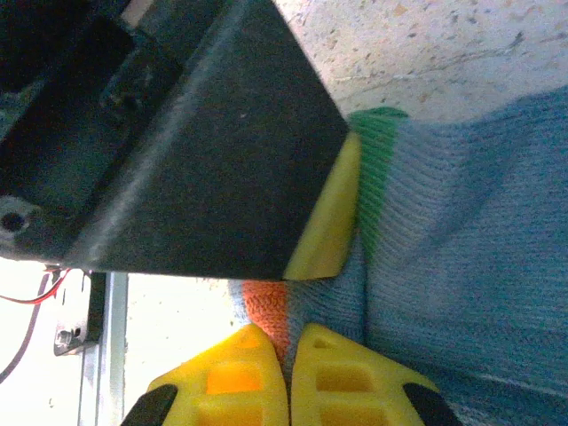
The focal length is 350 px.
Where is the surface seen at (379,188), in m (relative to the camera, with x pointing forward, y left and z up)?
(0.094, -0.026, 0.008)

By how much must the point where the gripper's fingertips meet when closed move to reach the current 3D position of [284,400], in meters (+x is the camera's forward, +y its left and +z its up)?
(-0.034, 0.002, 0.003)

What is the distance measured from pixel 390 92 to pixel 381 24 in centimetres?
3.0

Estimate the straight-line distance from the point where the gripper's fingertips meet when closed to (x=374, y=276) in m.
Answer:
0.030

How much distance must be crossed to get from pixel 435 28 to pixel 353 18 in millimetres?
38

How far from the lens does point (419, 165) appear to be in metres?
0.087

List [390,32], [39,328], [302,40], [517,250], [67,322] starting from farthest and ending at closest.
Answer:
[39,328], [67,322], [302,40], [390,32], [517,250]

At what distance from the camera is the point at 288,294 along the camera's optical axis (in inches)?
3.57

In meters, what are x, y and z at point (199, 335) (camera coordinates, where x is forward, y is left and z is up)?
(0.161, 0.040, -0.055)

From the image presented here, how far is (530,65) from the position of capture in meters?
0.090

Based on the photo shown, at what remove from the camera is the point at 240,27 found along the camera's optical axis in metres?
0.060

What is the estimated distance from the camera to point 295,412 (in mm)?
56

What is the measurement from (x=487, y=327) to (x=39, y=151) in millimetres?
96

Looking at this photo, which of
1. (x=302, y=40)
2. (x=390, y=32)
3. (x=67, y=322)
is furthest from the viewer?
(x=67, y=322)

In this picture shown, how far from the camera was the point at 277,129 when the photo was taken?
0.211 ft

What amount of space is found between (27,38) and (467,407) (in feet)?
0.361

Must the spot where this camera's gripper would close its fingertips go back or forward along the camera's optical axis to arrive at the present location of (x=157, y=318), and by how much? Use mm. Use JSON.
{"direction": "forward", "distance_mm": 96}

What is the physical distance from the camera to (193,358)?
72 millimetres

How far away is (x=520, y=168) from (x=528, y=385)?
0.158 feet

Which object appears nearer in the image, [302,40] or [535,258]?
[535,258]

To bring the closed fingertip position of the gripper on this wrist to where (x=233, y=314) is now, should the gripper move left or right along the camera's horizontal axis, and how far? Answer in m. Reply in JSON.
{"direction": "left", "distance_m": 0.023}

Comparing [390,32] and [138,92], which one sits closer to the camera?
[138,92]

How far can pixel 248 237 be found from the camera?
63 mm

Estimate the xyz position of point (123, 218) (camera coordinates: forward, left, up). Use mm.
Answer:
(50, 24, 0)

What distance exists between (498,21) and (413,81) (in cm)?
2.7

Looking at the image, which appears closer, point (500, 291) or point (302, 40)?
point (500, 291)

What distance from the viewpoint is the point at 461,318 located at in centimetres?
8.4
